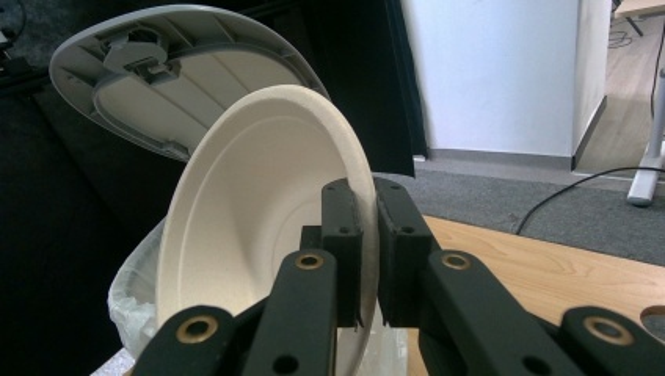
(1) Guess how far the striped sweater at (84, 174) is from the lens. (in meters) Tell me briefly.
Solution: I can't see the striped sweater here.
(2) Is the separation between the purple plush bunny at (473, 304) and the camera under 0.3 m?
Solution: No purple plush bunny in view, so I can't say.
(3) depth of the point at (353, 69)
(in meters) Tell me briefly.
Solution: Roughly 1.5 m.
